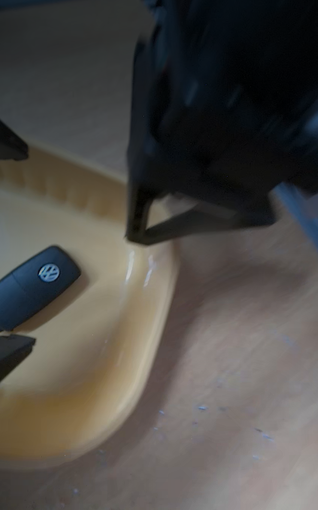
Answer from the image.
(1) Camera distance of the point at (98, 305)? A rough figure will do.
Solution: It's about 21 cm away.
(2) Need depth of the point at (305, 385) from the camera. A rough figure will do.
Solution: The point at (305, 385) sits about 26 cm away.
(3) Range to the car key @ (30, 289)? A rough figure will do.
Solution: It's roughly 18 cm from the lens.
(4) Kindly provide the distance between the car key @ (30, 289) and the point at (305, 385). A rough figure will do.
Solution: roughly 26 cm
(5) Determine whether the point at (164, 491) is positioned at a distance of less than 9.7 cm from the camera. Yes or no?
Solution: no
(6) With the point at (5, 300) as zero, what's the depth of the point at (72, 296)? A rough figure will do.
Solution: It's 3 cm farther away.
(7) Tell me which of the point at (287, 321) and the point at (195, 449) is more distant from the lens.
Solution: The point at (287, 321) is deeper.
